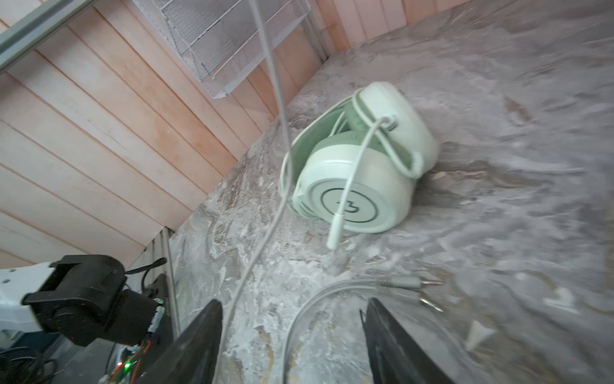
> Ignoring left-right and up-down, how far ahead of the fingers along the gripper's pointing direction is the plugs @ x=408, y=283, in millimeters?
61 millimeters
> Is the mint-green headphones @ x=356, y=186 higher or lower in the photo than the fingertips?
Higher
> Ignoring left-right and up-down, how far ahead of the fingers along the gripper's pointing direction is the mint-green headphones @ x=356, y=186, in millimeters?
87 millimeters
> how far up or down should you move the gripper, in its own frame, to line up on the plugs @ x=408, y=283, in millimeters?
Down by 56 millimeters
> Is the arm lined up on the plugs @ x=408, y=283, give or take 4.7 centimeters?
No
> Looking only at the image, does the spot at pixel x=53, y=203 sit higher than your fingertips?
Yes
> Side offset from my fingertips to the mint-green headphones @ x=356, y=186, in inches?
Right by 2.0 inches
